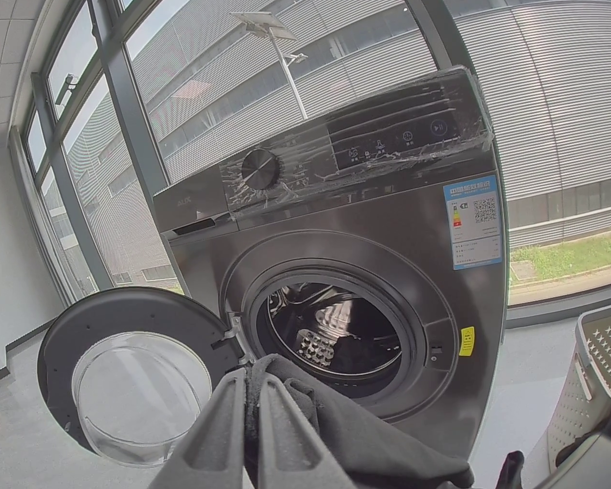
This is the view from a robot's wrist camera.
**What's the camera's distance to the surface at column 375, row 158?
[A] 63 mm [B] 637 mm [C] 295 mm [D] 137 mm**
C

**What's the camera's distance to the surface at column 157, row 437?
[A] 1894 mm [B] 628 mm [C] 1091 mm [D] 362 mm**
D

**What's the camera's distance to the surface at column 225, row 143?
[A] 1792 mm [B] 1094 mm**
B

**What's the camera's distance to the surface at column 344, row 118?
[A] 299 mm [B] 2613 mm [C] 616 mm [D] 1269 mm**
A

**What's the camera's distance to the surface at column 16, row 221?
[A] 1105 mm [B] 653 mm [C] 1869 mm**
C

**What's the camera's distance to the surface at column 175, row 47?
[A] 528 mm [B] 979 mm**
B

